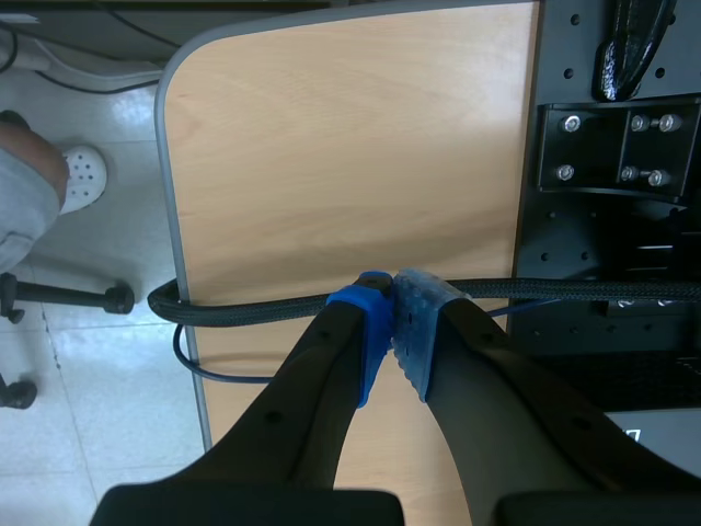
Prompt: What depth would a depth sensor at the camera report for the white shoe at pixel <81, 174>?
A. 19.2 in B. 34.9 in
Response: B

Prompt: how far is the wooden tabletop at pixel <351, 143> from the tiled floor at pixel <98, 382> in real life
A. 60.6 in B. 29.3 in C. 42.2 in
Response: C

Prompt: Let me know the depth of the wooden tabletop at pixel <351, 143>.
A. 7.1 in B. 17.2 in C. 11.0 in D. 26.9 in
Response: C

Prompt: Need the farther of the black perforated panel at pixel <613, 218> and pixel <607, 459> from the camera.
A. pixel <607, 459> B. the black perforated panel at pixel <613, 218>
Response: B

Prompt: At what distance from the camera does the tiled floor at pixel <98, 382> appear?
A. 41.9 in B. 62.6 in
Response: A

